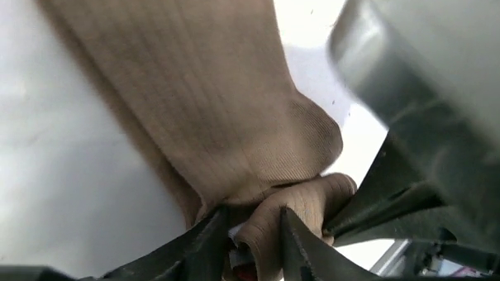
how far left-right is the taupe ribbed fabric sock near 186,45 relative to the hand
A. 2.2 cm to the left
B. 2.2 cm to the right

A.

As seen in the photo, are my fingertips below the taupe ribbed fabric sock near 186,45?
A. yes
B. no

A.

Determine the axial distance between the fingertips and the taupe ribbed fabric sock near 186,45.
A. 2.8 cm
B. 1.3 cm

A.

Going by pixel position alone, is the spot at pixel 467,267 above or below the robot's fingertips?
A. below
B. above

A.

